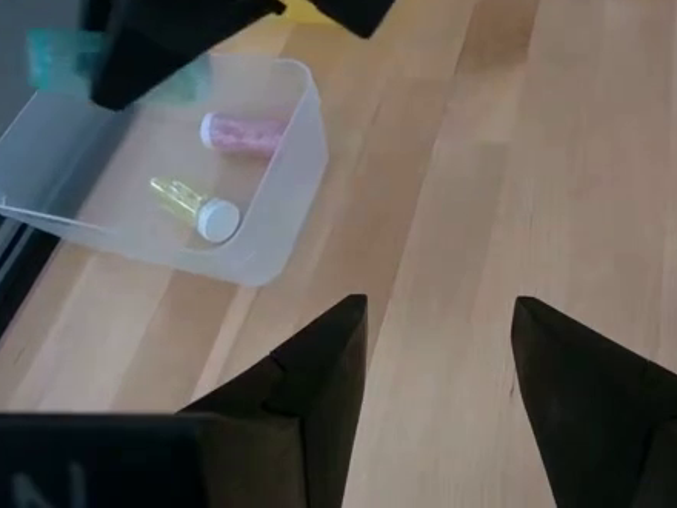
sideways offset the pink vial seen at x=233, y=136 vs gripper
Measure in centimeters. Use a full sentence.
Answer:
The side offset from the fingertips to the pink vial seen at x=233, y=136 works out to 12.2 centimeters to the left.
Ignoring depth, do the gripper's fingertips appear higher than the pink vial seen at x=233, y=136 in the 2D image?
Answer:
No.
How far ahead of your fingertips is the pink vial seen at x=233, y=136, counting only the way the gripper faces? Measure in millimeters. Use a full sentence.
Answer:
In the gripper's forward direction, the gap from the tips to the pink vial seen at x=233, y=136 measures 244 millimeters.
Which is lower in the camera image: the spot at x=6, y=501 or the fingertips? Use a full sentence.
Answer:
The spot at x=6, y=501 is lower in the camera image.
